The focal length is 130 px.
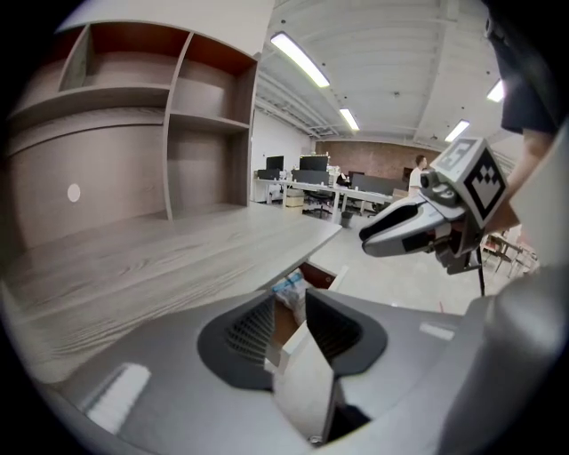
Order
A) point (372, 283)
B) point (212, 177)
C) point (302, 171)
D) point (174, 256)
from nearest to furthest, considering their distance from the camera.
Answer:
point (174, 256)
point (212, 177)
point (372, 283)
point (302, 171)

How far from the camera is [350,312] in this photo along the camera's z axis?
62 mm

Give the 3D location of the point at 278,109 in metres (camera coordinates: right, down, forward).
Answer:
(-0.192, -3.377, 3.166)

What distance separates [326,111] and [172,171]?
4.441 metres

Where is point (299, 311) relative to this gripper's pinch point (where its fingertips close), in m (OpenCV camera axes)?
(0.018, 0.106, 0.113)

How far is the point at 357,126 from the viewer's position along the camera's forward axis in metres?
3.090

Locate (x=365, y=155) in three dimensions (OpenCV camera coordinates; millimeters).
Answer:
(2967, -2584, 4179)

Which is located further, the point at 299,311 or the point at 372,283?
the point at 372,283

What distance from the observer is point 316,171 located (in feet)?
7.955

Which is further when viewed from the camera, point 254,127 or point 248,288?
point 254,127

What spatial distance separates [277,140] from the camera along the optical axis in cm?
393.9

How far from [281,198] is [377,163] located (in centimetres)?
371.7

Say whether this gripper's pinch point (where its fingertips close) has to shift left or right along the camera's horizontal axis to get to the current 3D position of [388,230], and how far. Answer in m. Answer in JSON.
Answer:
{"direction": "right", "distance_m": 0.119}

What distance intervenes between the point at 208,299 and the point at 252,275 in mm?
55

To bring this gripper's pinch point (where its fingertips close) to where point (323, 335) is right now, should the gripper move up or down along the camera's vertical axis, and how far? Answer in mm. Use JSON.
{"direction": "down", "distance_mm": 28}

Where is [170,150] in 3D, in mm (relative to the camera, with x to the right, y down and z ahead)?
(-370, -243, 318)

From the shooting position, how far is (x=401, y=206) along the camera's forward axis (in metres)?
0.163

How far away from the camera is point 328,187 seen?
2281 millimetres

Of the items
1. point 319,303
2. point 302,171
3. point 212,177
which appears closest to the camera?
point 319,303

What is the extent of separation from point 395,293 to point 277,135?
4786mm

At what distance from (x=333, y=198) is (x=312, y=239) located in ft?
10.270

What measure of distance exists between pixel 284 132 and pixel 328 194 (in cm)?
280.3

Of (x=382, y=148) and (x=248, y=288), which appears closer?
(x=248, y=288)

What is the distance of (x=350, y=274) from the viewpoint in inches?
50.19

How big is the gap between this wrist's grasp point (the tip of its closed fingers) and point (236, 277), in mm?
70

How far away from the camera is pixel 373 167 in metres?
4.107

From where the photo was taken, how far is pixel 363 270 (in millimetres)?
1323
